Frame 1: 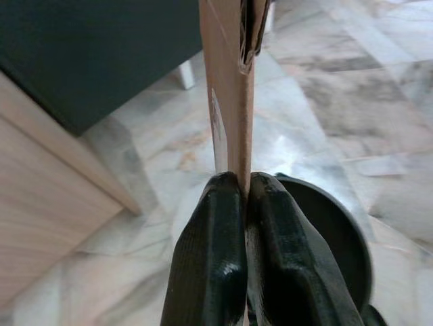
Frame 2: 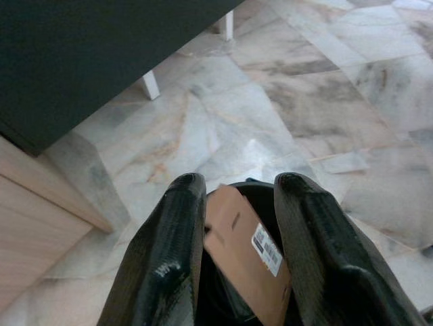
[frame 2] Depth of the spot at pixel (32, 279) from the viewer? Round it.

65cm

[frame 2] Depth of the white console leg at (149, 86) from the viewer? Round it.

93cm

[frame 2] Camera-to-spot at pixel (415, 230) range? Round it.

76cm

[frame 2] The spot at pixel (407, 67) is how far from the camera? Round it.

103cm

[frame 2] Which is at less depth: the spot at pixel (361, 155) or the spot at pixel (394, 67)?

the spot at pixel (361, 155)

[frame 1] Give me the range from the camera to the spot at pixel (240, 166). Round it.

8cm

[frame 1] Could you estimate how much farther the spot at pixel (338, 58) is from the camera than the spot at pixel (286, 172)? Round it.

18cm

